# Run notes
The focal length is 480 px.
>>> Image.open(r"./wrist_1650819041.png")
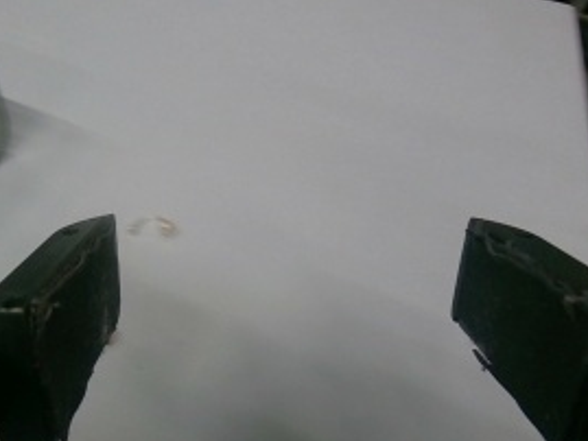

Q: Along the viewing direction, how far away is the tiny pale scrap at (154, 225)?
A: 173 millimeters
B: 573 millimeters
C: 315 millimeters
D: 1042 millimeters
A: A
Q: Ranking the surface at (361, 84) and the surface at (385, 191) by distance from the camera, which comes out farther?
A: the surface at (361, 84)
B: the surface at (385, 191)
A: A
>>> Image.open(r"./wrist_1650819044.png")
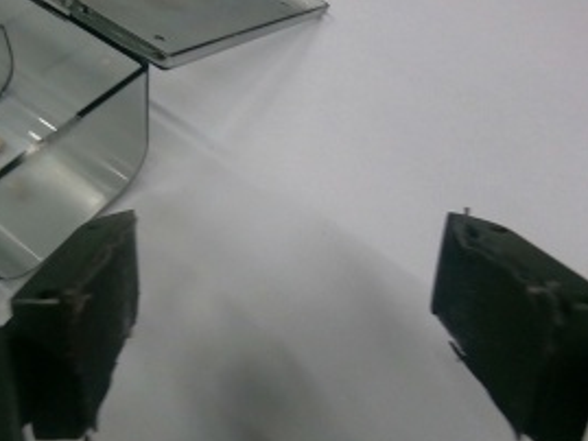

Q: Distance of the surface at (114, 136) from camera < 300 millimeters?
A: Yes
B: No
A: A
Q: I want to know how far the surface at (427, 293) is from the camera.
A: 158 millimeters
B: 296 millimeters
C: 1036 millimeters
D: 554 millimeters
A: A
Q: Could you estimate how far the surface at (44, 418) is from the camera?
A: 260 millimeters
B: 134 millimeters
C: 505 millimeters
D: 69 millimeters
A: D
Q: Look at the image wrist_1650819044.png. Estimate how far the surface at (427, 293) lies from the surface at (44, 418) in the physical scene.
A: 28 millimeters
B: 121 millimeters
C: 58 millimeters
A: B
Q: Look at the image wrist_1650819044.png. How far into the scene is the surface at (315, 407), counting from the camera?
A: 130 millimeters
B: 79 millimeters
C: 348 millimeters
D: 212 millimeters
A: A
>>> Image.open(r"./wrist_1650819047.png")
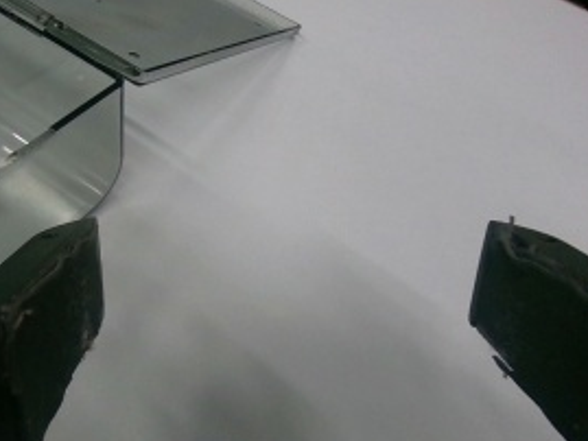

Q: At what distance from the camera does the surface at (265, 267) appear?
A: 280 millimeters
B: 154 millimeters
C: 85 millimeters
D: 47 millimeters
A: B
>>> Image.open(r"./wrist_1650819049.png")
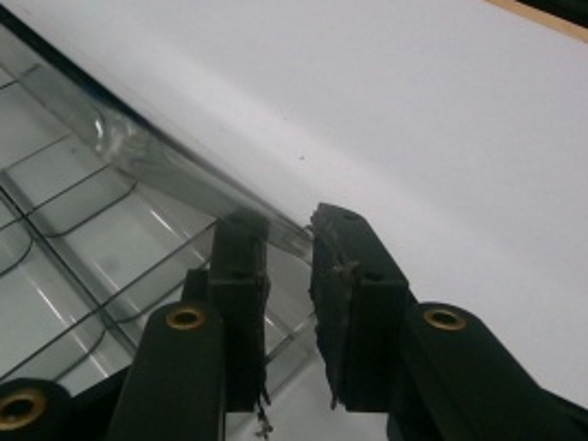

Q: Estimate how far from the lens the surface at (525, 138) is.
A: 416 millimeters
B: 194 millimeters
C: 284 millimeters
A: C
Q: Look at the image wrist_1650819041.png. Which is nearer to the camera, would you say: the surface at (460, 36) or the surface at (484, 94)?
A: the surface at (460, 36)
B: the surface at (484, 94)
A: B
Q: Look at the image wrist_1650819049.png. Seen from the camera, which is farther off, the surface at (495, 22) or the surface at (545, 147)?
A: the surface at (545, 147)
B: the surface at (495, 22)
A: B
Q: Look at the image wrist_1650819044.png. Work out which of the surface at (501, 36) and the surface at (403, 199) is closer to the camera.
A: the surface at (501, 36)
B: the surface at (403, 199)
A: B
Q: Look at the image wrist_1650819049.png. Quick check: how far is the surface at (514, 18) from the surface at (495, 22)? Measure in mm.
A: 17 millimeters
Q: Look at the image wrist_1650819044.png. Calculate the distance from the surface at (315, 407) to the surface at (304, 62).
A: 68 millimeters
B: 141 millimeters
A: B
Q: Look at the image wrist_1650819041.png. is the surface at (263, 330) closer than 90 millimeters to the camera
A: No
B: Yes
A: A
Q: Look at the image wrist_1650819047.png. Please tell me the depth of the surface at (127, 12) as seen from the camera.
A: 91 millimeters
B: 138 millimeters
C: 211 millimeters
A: C
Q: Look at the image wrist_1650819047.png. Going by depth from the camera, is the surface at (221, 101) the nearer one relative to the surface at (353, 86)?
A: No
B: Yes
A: B
